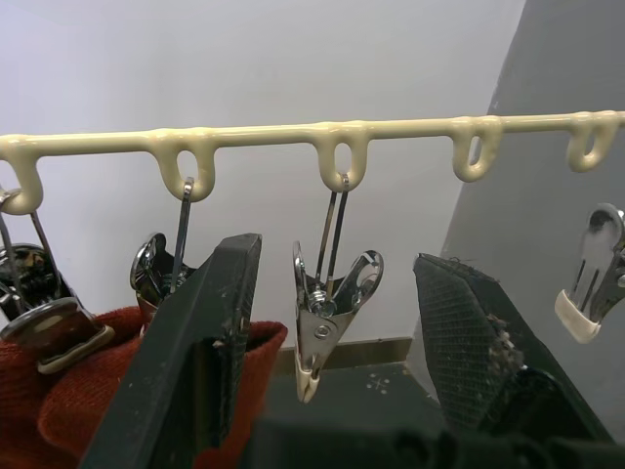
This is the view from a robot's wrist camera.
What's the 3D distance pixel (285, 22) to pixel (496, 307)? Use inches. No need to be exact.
21 in

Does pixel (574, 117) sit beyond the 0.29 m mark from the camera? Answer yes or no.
No

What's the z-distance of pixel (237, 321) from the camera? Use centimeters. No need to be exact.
7 cm

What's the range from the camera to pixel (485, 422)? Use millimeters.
68 mm

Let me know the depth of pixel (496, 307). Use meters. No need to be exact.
0.07 m

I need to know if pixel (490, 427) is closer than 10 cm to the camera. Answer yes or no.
Yes

